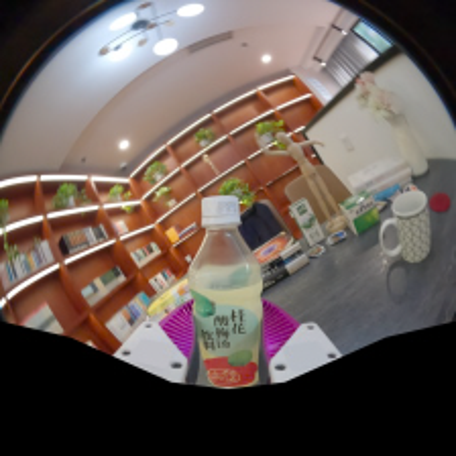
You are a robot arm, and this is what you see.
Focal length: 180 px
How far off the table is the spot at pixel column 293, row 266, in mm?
around 20 millimeters
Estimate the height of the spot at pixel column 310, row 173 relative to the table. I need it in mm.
around 177 millimeters
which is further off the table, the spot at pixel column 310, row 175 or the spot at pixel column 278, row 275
the spot at pixel column 310, row 175
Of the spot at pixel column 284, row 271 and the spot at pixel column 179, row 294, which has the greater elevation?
the spot at pixel column 179, row 294
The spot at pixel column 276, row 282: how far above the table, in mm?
around 0 millimeters
